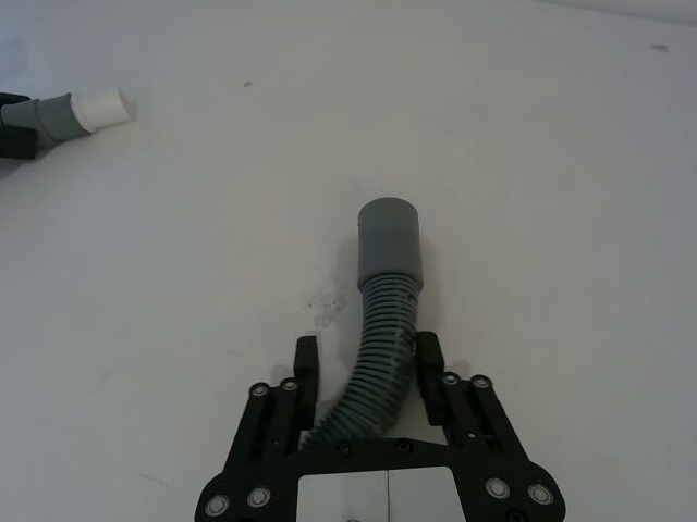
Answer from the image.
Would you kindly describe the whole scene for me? A black two-fingered gripper reaches in from the bottom, with a grey ribbed hose ending in a smooth cuff between its fingers. At the left edge, a grey and white cylindrical piece sits beside a black object. The surface behind them is pale and mostly bare, with a few small marks and smudges.
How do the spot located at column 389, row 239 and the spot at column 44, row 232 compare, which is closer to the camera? spot located at column 389, row 239
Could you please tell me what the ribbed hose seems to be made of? Flexible plastic
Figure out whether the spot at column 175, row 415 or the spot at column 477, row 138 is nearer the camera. spot at column 175, row 415
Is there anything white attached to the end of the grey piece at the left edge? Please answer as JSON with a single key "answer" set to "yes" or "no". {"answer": "yes"}
